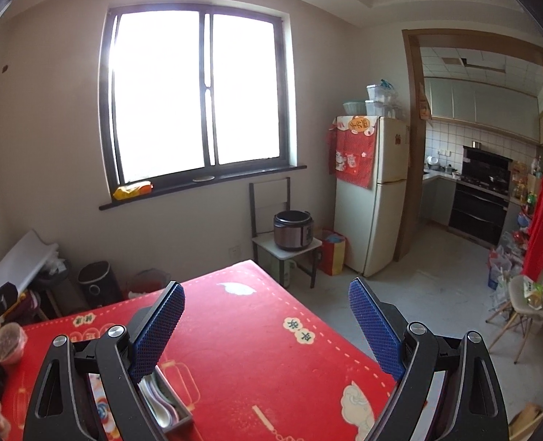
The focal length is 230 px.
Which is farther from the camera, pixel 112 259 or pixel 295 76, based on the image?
pixel 295 76

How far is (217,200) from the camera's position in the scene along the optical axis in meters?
1.50

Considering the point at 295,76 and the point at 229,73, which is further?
the point at 295,76

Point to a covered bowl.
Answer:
(7, 344)

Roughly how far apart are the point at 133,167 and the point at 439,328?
242.1 cm

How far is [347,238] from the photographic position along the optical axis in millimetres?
1927

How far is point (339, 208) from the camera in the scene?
76.34 inches

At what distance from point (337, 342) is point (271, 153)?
1.59m

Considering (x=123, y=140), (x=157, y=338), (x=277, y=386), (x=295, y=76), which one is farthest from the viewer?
(x=295, y=76)

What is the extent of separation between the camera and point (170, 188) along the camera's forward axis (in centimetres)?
128.5

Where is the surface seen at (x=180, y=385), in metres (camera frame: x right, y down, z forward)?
(-0.204, 0.376, 0.381)

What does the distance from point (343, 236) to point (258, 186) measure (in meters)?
0.90

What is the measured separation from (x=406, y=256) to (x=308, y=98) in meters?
1.88

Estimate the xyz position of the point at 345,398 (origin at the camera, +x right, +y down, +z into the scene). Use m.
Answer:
(0.161, 0.376, 0.348)

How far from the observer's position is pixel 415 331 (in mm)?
68

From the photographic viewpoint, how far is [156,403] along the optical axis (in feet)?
1.01

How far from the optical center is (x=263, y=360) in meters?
0.47

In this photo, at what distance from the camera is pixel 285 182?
1771mm

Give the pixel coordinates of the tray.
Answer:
(180,418)
